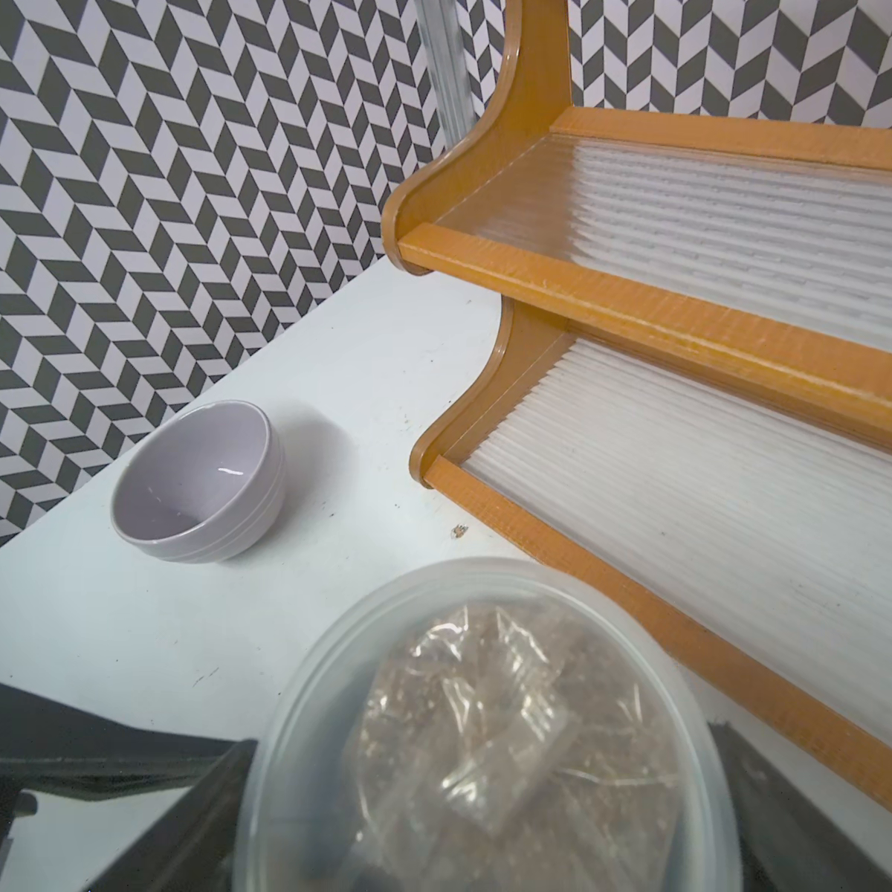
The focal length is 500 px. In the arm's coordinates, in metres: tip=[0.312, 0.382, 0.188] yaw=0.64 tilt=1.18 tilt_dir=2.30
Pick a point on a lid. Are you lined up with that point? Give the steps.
Lid: at (313, 679)
Going straight down, the gripper lands at: (542, 848)
Error right in the image ≈ -0.027 m
Error up in the image ≈ 0.009 m
Image right, in the arm's axes = (cos(yaw), sin(yaw)) = (cos(0.64), sin(0.64)) = (0.802, 0.597)
Image up, in the arm's axes = (-sin(yaw), cos(yaw)) = (-0.597, 0.802)
Move = error right · image right + error up · image up = -0.027 · (0.802, 0.597) + 0.009 · (-0.597, 0.802) = (-0.027, -0.009) m
Goal = tip + move = (0.312, 0.382) + (-0.027, -0.009) = (0.285, 0.373) m
Length of the move = √((-0.027)² + (-0.009)²) = 0.028 m
Lined up (within 0.02 m)? 0.028 ≥ 0.02, so no
